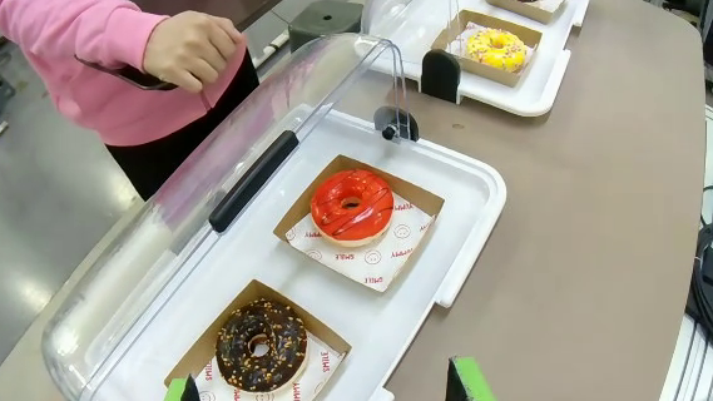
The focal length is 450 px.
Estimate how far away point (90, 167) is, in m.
2.11
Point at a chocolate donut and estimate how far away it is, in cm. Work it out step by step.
Location: (268, 323)
Edge pixels: (250, 391), (272, 302)
Size in pixels = √((272 − 250)² + (391 − 302)²) = 92 px
True size ≈ 9.0 cm
Distance from the camera = focal length × true size / size in pixels = 450 × 9.0 / 92 = 44.0 cm
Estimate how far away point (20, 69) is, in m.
2.98
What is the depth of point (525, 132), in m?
0.54
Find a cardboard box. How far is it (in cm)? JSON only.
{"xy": [530, 38], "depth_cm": 61.0}
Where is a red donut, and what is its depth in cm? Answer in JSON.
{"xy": [352, 204], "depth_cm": 49.4}
